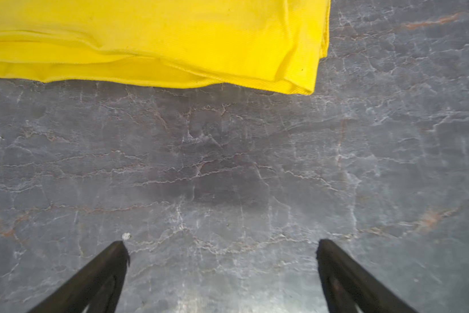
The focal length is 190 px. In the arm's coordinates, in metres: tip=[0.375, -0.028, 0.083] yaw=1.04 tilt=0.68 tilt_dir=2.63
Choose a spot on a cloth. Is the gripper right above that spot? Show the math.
Cloth: at (174, 31)
Going straight down, the gripper lands at: (218, 225)
Error right in the image: about -0.034 m
Error up in the image: about 0.143 m
Image right, in the arm's axes = (cos(yaw), sin(yaw)) = (cos(1.04), sin(1.04)) = (0.506, 0.862)
Image up, in the arm's axes = (-sin(yaw), cos(yaw)) = (-0.862, 0.506)
Move = error right * image right + error up * image up = -0.034 * (0.506, 0.862) + 0.143 * (-0.862, 0.506) = (-0.140, 0.043) m
Target = tip + move = (0.375, -0.028) + (-0.140, 0.043) = (0.235, 0.015) m
Distance to move = sqrt((-0.140)^2 + 0.043^2) = 0.146 m
Lined up (within 0.02 m)? 0.146 >= 0.02, so no
